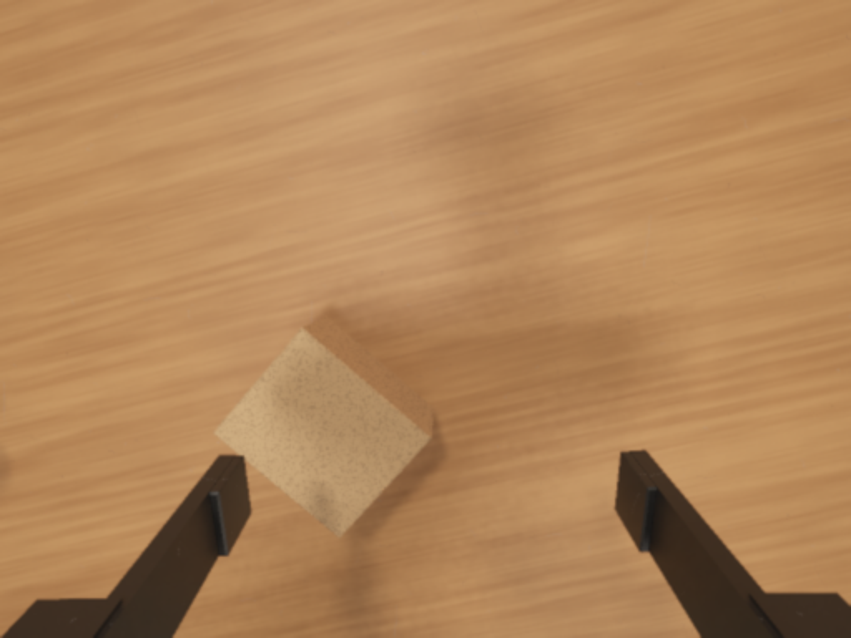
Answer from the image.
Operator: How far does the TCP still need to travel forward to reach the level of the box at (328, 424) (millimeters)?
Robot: roughly 55 millimetres
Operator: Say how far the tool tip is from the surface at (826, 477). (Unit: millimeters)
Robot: roughly 208 millimetres
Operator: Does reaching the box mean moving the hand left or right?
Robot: left
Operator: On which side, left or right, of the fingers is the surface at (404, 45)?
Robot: left
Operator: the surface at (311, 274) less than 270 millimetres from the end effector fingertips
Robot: yes
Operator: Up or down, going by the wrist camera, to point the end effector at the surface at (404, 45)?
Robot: up
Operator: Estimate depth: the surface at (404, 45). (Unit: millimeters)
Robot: roughly 205 millimetres
